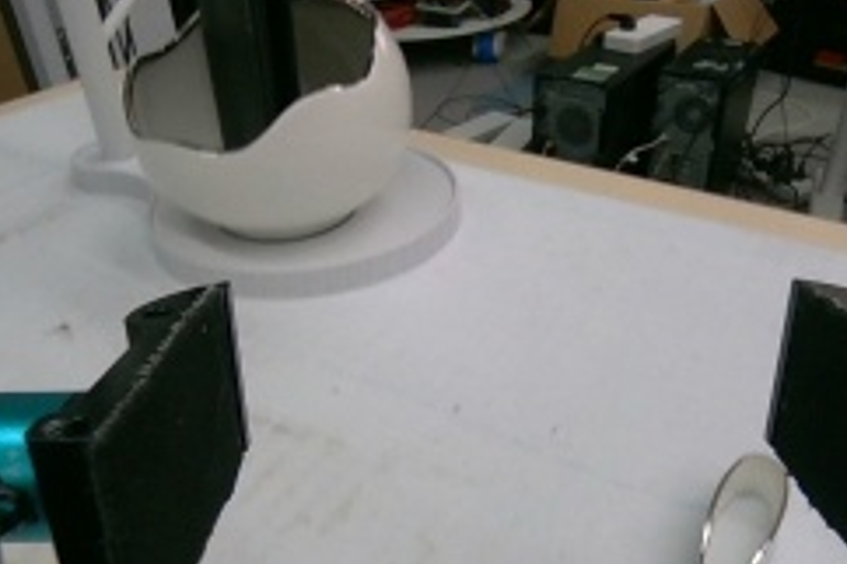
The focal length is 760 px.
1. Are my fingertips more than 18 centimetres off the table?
no
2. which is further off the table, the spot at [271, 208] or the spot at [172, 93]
spot at [172, 93]
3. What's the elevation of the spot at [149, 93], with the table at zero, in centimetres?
7.3
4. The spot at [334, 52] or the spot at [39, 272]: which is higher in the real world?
spot at [334, 52]
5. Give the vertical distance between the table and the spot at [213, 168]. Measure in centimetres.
6.3
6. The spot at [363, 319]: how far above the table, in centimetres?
0.0
